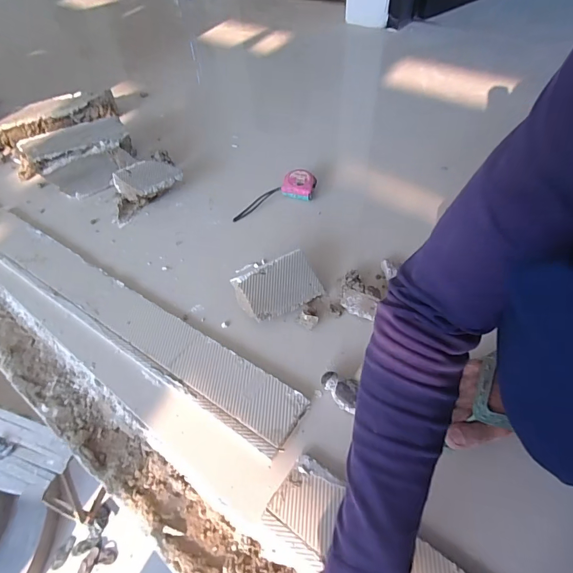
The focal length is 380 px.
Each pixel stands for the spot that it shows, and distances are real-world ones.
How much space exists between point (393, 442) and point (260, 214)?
0.56m

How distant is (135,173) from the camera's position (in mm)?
782

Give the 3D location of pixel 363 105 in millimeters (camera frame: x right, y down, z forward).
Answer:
(253, -594, 1258)

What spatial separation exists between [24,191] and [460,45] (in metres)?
1.42

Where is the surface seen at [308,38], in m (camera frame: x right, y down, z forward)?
(0.079, -0.887, 1.364)

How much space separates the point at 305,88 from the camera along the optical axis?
128.8 cm

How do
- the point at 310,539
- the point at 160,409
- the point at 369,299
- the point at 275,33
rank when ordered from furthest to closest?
the point at 275,33 > the point at 369,299 > the point at 160,409 > the point at 310,539

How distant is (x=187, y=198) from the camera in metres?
0.81

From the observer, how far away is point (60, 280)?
2.233 feet

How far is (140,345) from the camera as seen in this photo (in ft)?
1.93

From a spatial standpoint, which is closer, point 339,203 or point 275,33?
point 339,203

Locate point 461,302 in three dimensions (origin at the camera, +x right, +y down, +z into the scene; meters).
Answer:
(0.127, 0.012, 0.281)

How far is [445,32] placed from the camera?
136.4cm

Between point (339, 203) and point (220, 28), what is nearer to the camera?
point (339, 203)

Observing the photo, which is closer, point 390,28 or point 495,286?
point 495,286

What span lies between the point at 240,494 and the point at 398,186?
2.115ft

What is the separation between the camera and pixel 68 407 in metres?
0.61

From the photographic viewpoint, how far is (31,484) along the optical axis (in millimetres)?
2201

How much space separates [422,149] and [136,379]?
0.98m

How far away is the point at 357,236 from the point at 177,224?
359 mm

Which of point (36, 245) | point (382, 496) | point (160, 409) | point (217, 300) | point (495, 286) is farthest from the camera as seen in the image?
point (36, 245)

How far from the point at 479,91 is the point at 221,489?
3.842 ft

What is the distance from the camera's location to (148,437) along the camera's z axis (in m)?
0.53
